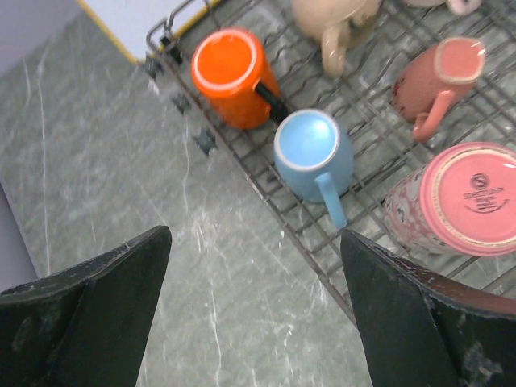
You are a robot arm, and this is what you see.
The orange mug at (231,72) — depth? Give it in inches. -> 13.0in.
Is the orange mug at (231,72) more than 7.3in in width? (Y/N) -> N.
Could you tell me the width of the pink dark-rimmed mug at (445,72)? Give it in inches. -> 2.4in.
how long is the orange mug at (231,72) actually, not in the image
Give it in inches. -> 4.6in.
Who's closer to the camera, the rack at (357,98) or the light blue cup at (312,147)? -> The light blue cup.
